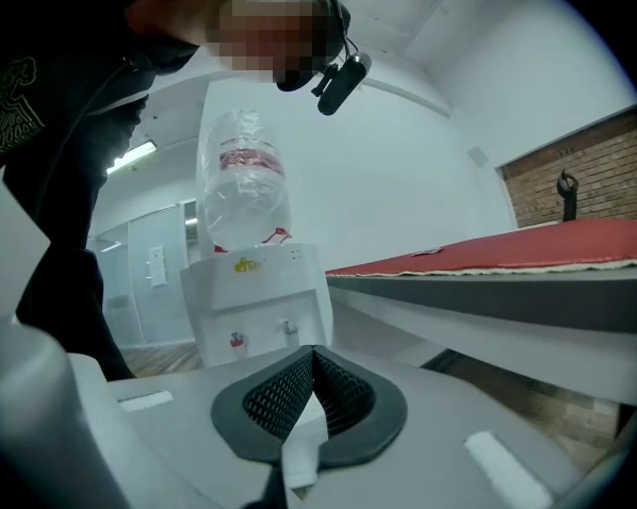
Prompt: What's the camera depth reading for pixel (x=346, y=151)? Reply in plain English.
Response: Somewhere near 72.5 centimeters.

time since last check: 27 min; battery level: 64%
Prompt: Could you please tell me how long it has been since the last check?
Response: 27 minutes

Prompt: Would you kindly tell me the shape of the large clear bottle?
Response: It is roughly cylindrical.

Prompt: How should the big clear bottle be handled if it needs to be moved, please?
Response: Lift it upright with both hands.

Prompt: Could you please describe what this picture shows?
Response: A low, wide-angle view from a gripper shows a person in dark clothing leaning over near a white water dispenser, with a red-topped table to the right and a brick wall section behind it.

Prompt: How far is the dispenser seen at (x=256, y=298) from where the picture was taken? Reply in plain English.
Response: About 27.3 centimeters.

